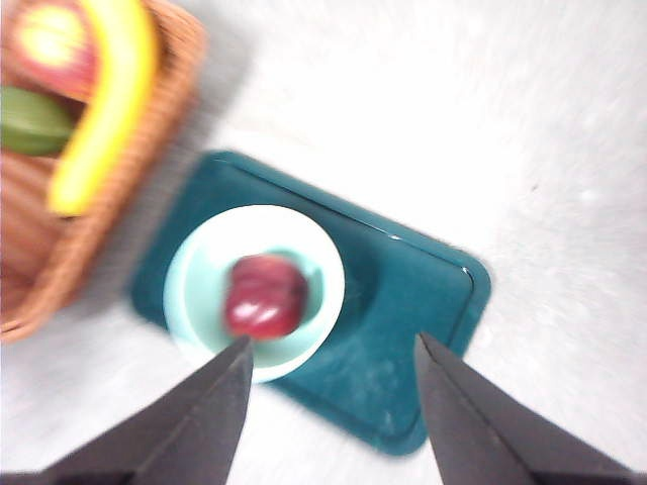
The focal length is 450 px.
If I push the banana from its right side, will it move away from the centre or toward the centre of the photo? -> away from the centre
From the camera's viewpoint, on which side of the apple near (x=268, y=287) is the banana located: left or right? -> left
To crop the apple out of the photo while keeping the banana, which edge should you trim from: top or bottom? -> bottom
